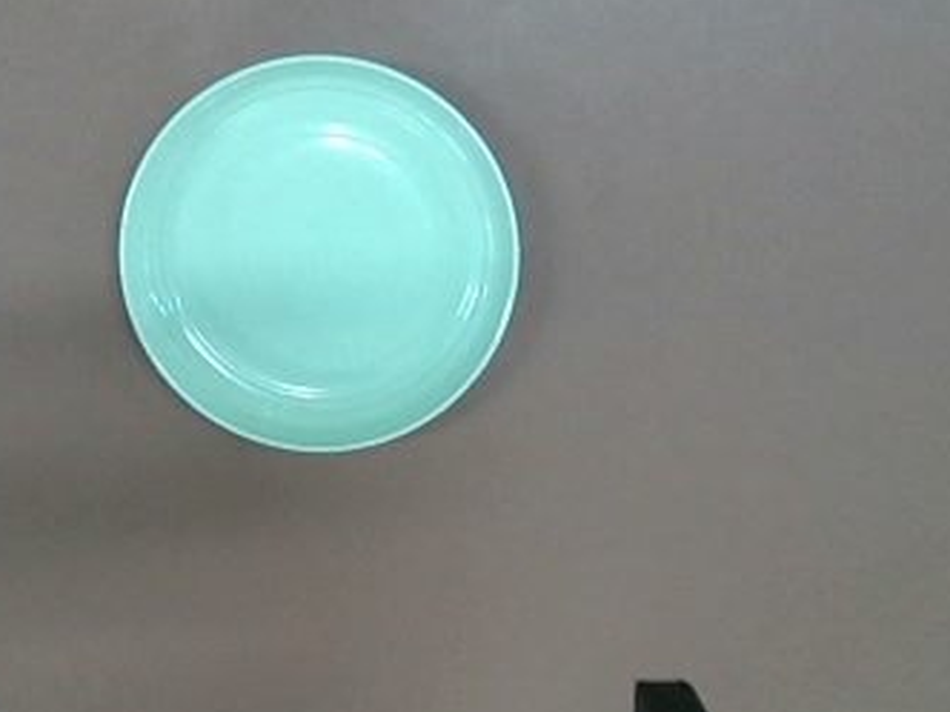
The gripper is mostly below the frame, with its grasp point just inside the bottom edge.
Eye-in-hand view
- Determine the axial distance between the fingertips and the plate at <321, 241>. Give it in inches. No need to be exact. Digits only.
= 16
